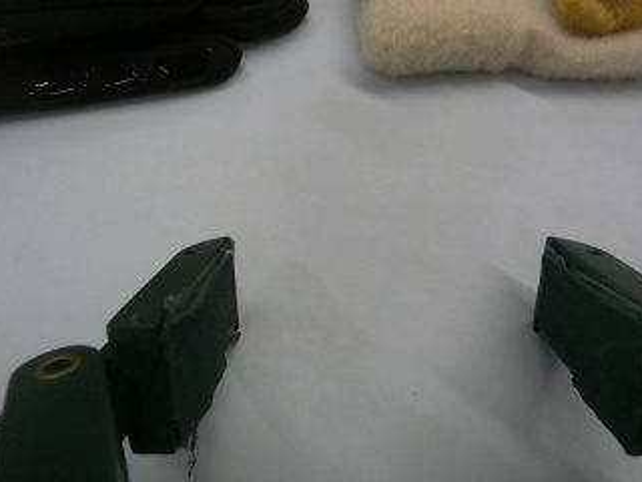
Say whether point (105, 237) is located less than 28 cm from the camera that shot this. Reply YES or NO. YES
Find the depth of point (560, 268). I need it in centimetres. 7.8 cm
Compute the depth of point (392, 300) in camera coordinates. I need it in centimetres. 10.7 cm
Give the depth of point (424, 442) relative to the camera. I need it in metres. 0.091 m
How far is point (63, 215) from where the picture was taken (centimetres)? 12.6 cm
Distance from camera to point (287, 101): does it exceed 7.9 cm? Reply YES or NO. YES
